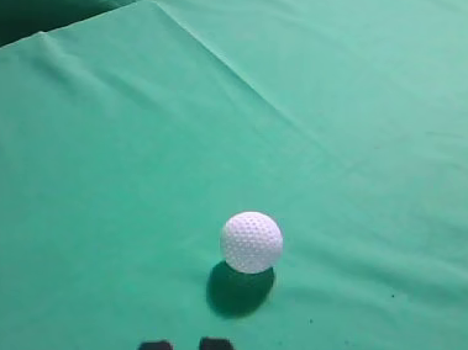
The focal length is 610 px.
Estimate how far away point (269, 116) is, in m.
0.513
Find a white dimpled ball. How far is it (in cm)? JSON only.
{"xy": [252, 240], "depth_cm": 36.8}
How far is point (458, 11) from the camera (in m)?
0.589
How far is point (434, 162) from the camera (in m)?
0.447
